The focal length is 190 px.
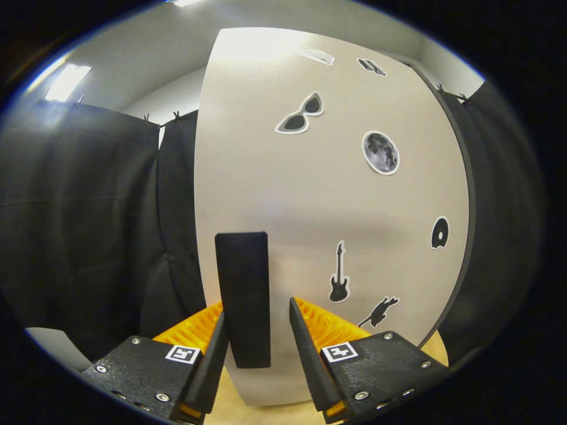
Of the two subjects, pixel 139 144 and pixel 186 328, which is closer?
pixel 186 328

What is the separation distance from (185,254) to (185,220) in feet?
0.616

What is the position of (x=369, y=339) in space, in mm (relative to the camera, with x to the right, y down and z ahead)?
(43, 66, 65)

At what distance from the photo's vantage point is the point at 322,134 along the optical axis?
0.143 m

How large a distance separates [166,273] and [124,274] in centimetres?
22.5

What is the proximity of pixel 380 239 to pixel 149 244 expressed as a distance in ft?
3.185

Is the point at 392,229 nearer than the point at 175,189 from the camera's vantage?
Yes

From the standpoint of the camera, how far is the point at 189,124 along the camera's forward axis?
2.870 ft

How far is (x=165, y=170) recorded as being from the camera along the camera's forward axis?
87.3 cm

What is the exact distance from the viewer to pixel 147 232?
0.774 metres

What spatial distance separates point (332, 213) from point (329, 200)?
0.037 feet

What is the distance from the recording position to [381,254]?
14.1 centimetres

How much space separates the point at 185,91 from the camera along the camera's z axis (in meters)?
0.994

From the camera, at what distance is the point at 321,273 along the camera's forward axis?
0.463ft

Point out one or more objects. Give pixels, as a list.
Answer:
- round moon [381,153]
- pale matte shoe cabinet door [289,195]
- electric guitar [339,274]
- small leaping animal [378,311]

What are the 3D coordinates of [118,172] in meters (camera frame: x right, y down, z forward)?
(-0.737, -0.224, 0.627)

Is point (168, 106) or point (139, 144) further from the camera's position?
point (168, 106)

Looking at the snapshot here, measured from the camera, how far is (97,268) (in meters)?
0.455
